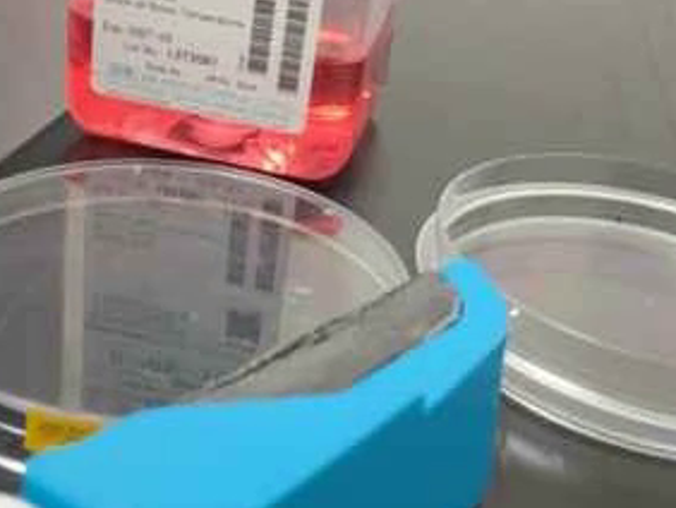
The spot at pixel x=545, y=379 has a depth from the camera of 18.8 cm.
Out of the spot at pixel x=169, y=41 and the spot at pixel x=37, y=236, the one further from the camera is the spot at pixel x=169, y=41.
The distance between the lens and the spot at pixel x=516, y=195 is 26.3 cm.
